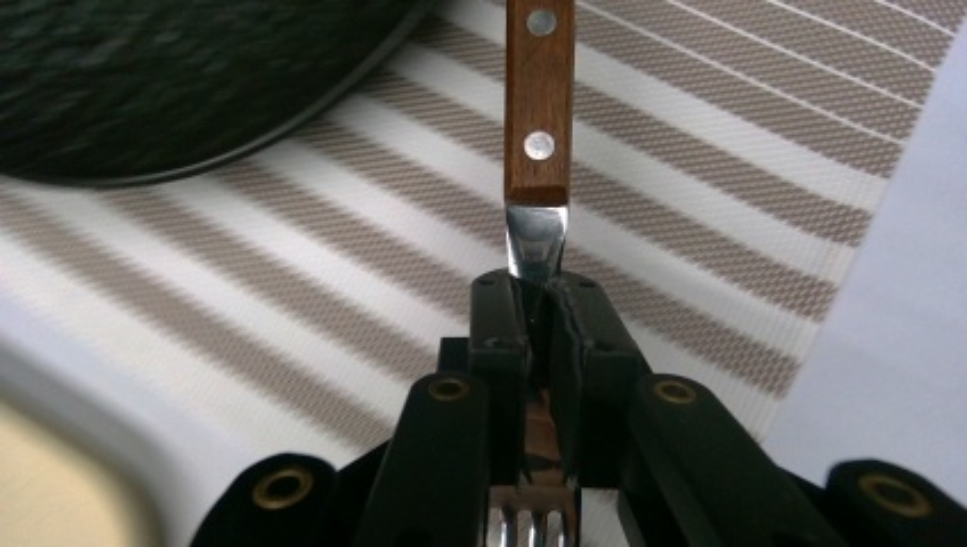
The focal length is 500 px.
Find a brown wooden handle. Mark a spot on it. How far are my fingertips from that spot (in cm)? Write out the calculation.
Where the fingertips would meet: at (521, 302), depth ≈ 11.2 cm
Brown wooden handle: at (539, 49), depth ≈ 8.1 cm
Ahead = object depth - fingertip depth = 8.1 - 11.2 = -3.1 cm
Right of the fingertips ≈ 0.0 cm
Down from the fingertips ≈ -4.3 cm
Total distance = √(ahead² + right² + down²) = √((-3.1)² + 0.0² + (-4.3)²) = 5.3 cm
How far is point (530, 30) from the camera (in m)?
0.081
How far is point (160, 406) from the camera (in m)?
0.142
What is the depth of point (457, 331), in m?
0.140
